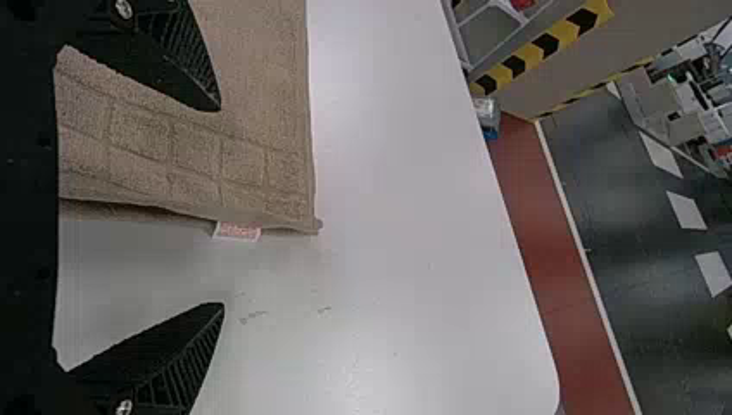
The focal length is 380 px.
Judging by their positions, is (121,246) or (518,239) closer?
(121,246)

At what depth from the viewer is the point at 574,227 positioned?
8.755ft

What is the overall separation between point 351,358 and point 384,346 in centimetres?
3.0

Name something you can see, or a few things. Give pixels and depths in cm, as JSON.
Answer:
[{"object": "small tag", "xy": [237, 230], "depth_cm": 22.5}, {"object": "towel", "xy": [189, 147], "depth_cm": 22.1}]

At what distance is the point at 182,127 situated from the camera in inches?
8.75

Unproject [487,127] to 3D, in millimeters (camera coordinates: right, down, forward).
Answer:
(658, -446, 2119)

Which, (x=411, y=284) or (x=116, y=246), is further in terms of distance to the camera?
(x=411, y=284)

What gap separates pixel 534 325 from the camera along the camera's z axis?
396 millimetres

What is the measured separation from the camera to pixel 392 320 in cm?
27.7

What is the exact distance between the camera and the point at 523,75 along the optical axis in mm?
2172

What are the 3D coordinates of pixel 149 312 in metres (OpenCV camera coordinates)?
(-0.109, 0.052, 0.182)

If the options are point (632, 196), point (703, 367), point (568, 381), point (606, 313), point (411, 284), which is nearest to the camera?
point (411, 284)

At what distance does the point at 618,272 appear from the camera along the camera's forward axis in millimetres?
2922

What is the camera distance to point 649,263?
11.655 ft

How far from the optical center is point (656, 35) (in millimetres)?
2041

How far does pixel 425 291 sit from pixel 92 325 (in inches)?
8.76

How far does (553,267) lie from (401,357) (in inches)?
90.04

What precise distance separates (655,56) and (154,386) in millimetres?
2924
